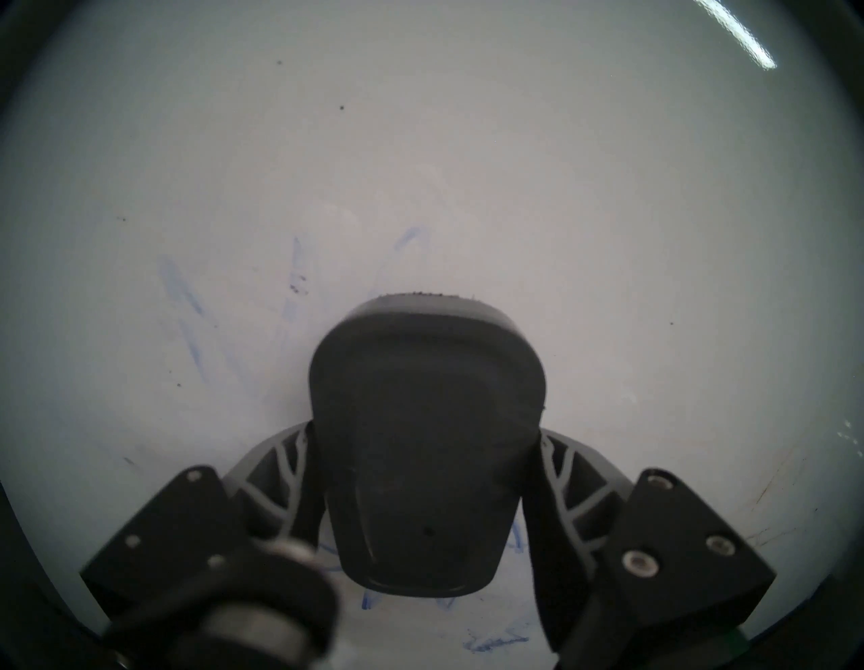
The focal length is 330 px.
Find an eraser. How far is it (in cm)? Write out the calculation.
Pixel: (422, 445)
Opposite edges: (316, 445), (536, 445)
Apparent size = 536 - 316 = 220 px
True size ≈ 6.3 cm
Depth = focal length * true size / apparent size = 330 * 6.3 / 220 = 9.4 cm
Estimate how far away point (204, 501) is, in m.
0.061
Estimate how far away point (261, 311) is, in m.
0.100
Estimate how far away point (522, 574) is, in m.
0.151
